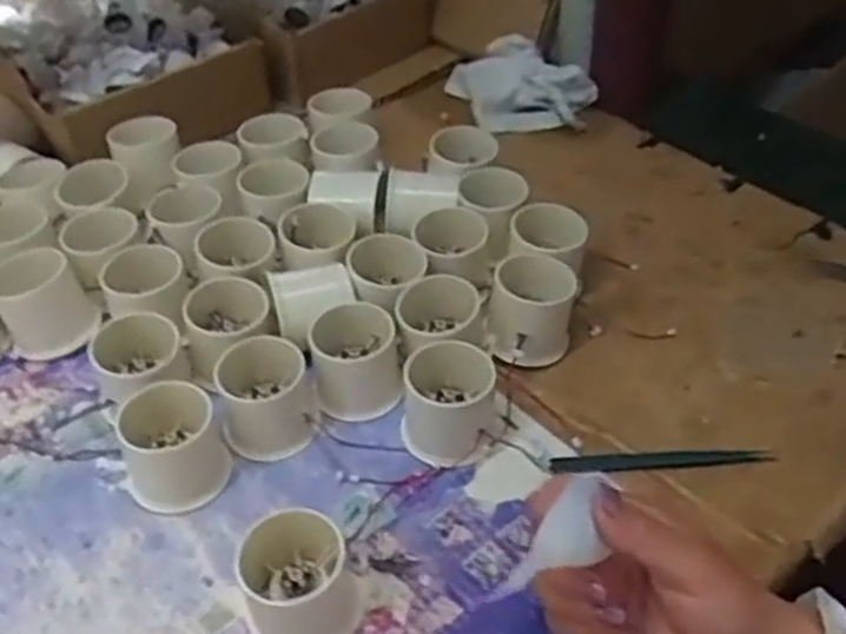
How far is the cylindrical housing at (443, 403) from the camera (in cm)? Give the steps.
Edges: (448, 340), (448, 466)
Real span across the view ≈ 7.2 cm
Span in the image = 466 − 340 = 126 px
Focal length ≈ 870 px
Distance = focal length × real span ÷ span in the image = 870 × 7.2 ÷ 126 = 49.7 cm
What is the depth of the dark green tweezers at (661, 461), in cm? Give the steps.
Edges: (548, 466), (772, 456)
Real span across the view ≈ 12.7 cm
Span in the image = √((772 − 548)² + (466 − 456)²) = 224 px
Distance = focal length × real span ÷ span in the image = 870 × 12.7 ÷ 224 = 49.3 cm
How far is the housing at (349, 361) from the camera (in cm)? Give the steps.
Edges: (357, 301), (357, 422)
Real span across the view ≈ 7.3 cm
Span in the image = 422 − 301 = 121 px
Distance = focal length × real span ÷ span in the image = 870 × 7.3 ÷ 121 = 52.5 cm
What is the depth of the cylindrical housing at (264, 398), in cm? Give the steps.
Edges: (265, 334), (265, 461)
Real span across the view ≈ 7.4 cm
Span in the image = 461 − 334 = 127 px
Distance = focal length × real span ÷ span in the image = 870 × 7.4 ÷ 127 = 50.7 cm
